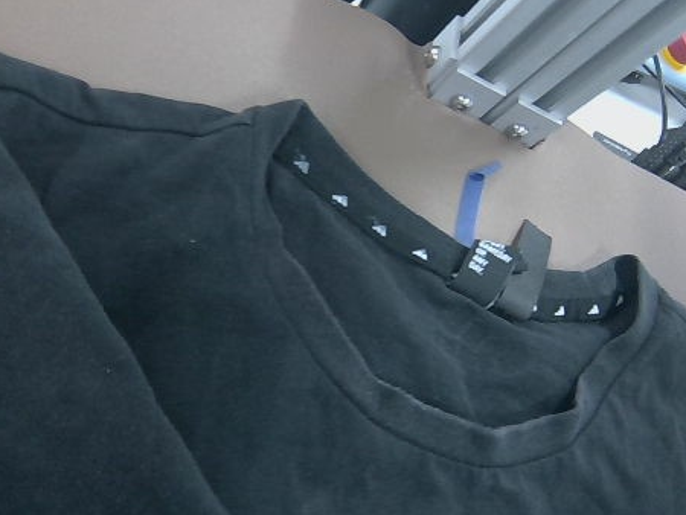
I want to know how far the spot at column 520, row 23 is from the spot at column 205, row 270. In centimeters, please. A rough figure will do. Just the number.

16

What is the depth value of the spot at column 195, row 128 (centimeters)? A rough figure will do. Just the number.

27

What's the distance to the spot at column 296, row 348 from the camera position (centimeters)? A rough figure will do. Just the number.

25

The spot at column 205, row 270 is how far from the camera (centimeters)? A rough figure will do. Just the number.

25

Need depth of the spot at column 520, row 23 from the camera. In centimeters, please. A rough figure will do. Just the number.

29

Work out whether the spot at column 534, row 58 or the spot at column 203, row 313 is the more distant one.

spot at column 534, row 58

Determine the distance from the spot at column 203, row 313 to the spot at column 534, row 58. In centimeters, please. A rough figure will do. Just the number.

18

